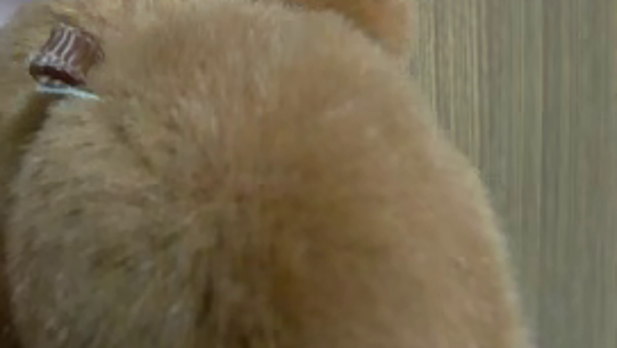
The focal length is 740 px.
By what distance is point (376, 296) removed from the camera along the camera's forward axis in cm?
6.3

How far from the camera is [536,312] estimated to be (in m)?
0.394

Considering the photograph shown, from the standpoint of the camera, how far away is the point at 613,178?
41.3 centimetres

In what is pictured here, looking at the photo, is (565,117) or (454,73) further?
(565,117)

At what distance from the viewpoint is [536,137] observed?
37.4 centimetres

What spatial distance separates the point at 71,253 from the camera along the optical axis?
0.223 feet

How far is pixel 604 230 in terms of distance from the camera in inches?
16.36

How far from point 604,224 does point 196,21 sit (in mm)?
383

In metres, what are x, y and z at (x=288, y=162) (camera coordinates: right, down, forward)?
(-0.002, -0.001, 0.067)

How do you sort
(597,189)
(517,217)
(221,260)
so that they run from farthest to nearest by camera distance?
(597,189)
(517,217)
(221,260)

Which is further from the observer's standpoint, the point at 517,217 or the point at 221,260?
the point at 517,217

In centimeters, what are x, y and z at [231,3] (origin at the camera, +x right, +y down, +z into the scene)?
(-0.8, -1.9, 7.8)

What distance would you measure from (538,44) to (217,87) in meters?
0.324

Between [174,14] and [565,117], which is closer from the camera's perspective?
[174,14]

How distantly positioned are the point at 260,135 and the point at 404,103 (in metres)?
0.015

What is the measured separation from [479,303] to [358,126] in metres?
0.019

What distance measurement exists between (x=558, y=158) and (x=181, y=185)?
348 millimetres

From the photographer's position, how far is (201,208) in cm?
6.5

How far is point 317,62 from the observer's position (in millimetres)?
72

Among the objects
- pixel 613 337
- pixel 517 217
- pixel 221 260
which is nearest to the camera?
pixel 221 260

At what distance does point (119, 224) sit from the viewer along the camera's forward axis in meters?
0.067

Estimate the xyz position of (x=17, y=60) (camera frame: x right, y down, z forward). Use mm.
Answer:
(-34, -13, 85)

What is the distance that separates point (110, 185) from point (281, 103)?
1.8 centimetres
